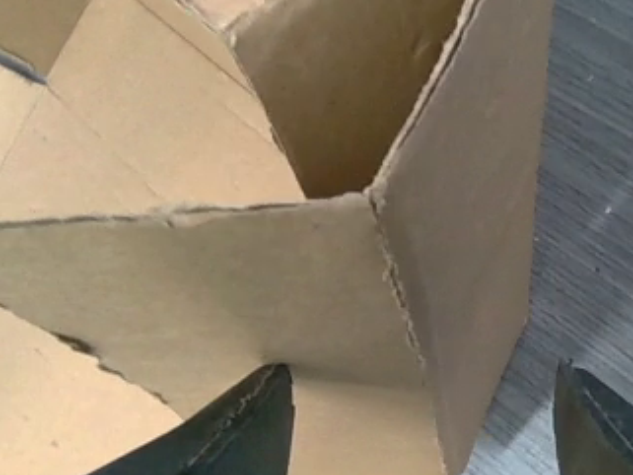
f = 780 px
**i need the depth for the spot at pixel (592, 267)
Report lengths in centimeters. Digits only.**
25.0

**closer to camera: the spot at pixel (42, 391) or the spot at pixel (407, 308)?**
spot at pixel (407, 308)

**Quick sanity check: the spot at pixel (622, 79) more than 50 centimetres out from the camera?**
No.

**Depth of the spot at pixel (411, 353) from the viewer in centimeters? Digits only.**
13.6

